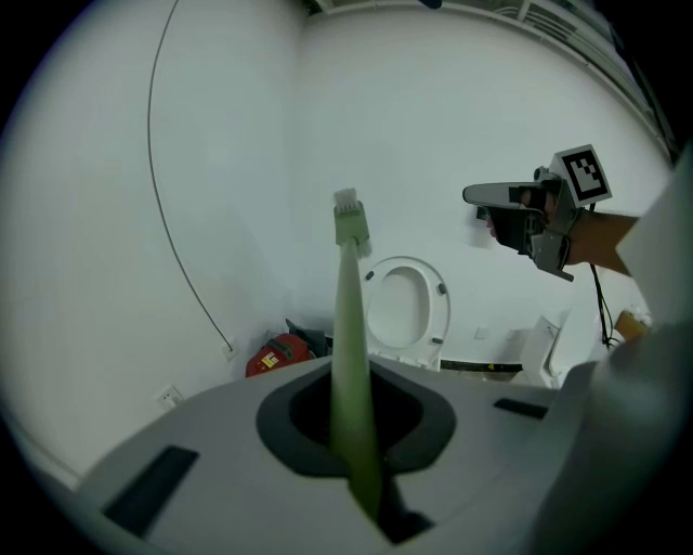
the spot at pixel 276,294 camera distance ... 0.887 m.
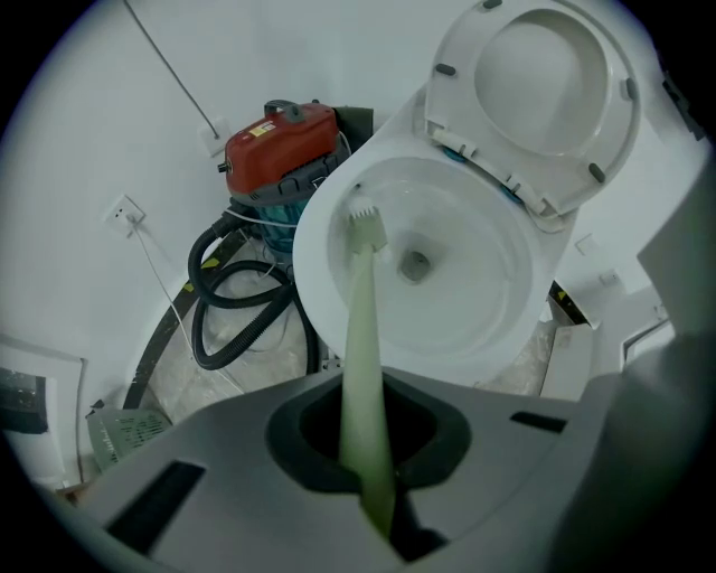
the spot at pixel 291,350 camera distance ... 0.492 m.
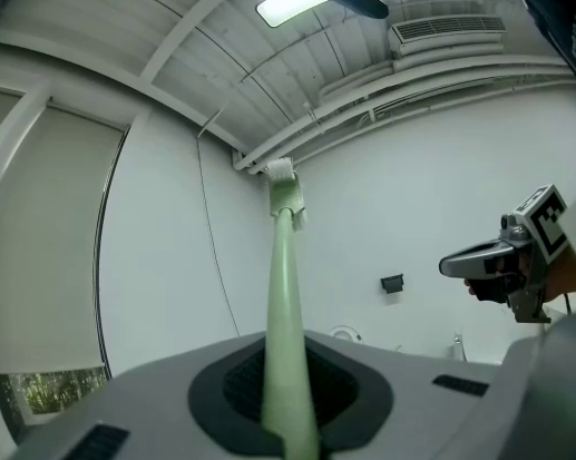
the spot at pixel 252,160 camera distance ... 1.655 m.
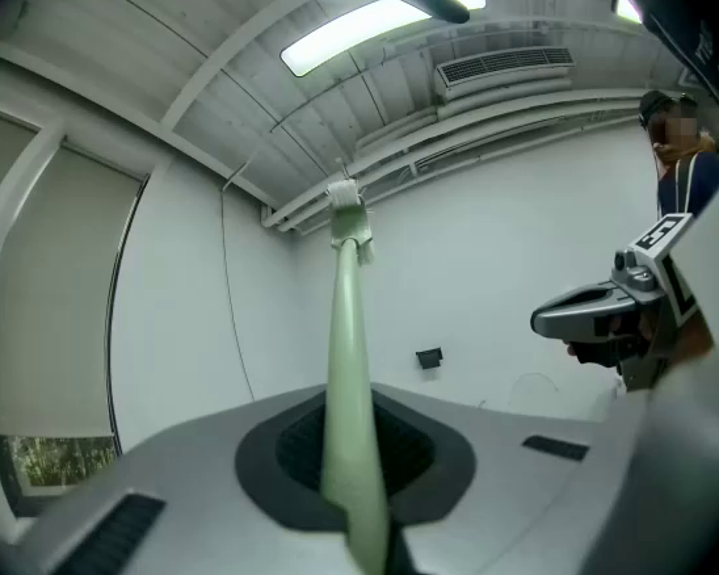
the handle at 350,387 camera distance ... 0.089 m.
